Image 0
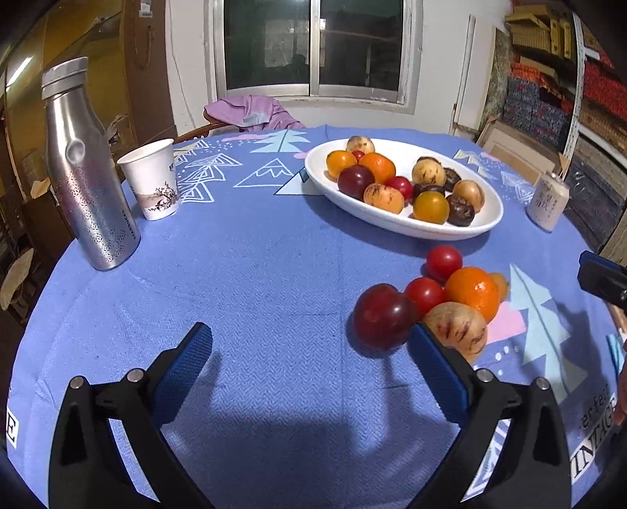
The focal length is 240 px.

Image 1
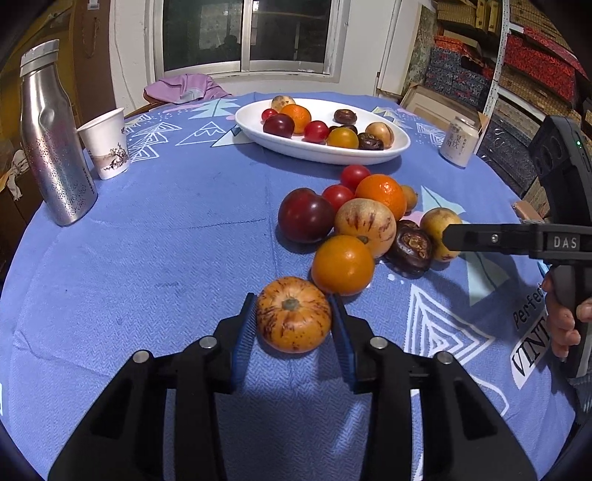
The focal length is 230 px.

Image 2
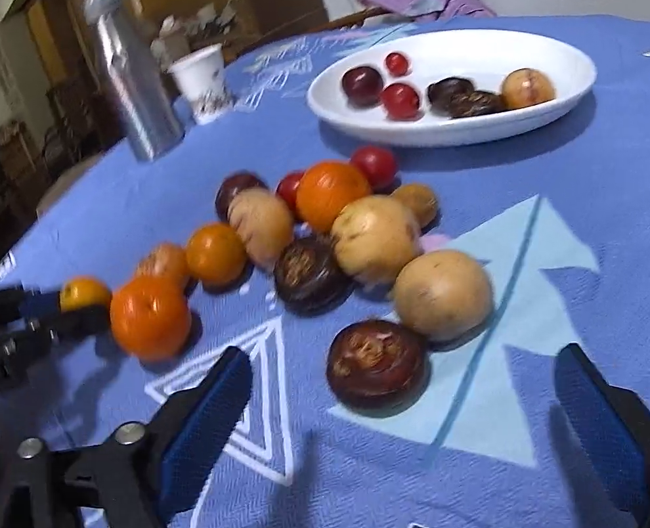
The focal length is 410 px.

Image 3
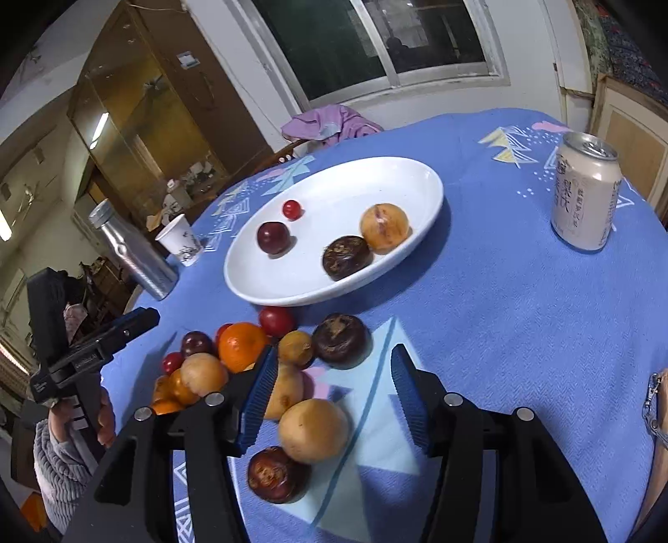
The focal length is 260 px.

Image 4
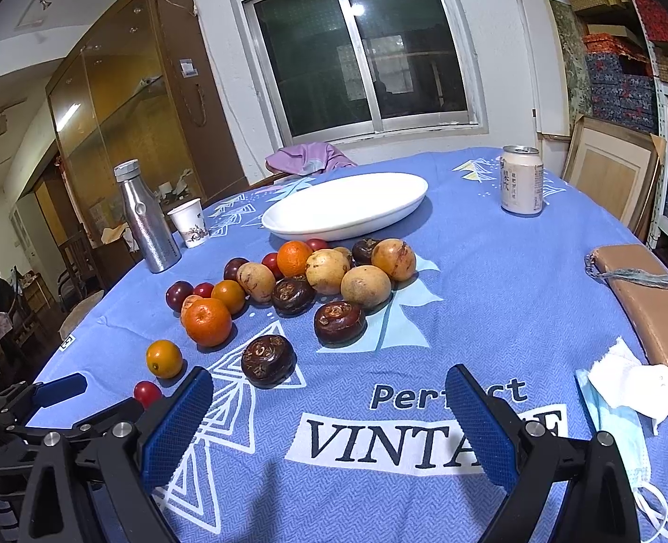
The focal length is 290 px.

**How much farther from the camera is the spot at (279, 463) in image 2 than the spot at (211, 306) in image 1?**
0.025 meters

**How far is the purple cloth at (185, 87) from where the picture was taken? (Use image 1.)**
roughly 0.775 meters

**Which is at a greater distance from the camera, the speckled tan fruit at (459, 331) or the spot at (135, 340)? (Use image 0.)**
the spot at (135, 340)

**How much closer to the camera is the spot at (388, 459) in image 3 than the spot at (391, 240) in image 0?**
0.094 meters

